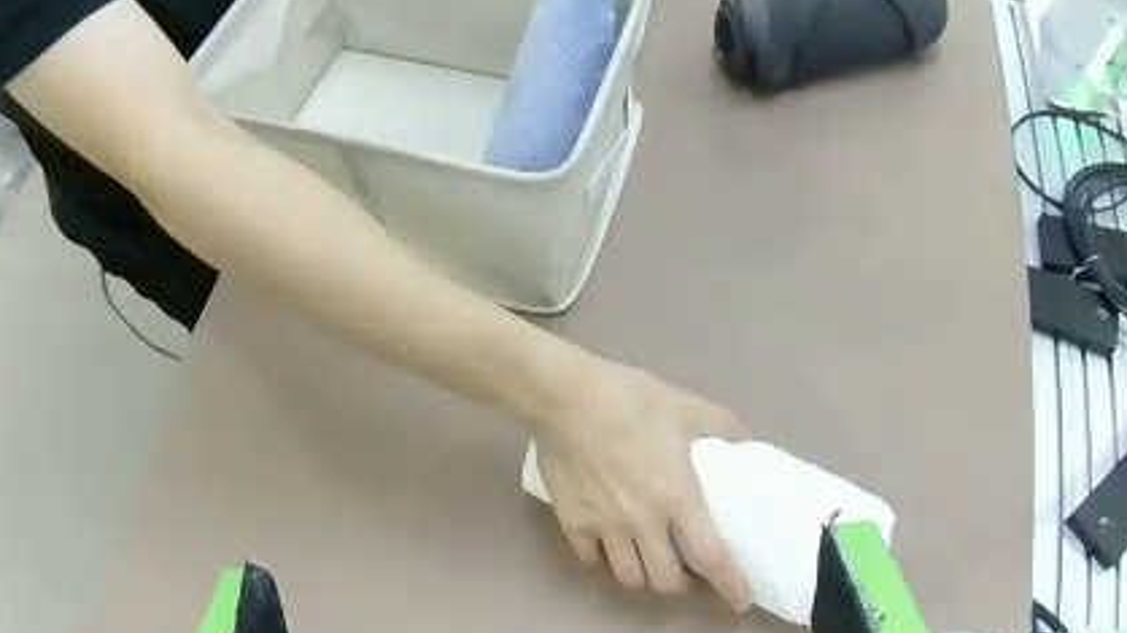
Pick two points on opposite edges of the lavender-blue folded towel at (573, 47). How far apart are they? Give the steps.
Physical span ≈ 5.9 cm
Edges: (528, 29), (610, 62)
Apparent span = √((610 − 528)² + (62 − 29)²) = 88 px
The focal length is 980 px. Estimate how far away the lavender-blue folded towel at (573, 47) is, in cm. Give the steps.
Depth = focal length × physical span / apparent span = 980 × 5.9 / 88 = 65.7 cm
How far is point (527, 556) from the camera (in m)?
0.58
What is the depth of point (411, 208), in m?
0.64
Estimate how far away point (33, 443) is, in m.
1.65
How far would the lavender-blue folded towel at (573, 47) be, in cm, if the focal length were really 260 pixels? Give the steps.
Depth = focal length × physical span / apparent span = 260 × 5.9 / 88 = 17.4 cm
